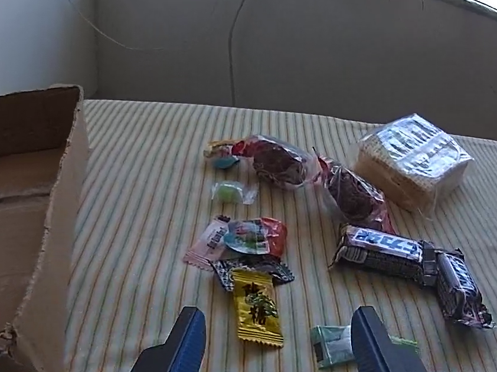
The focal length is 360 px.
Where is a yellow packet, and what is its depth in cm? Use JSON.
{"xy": [257, 315], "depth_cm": 19.5}
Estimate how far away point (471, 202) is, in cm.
33.0
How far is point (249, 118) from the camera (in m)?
0.38
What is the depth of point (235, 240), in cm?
22.9
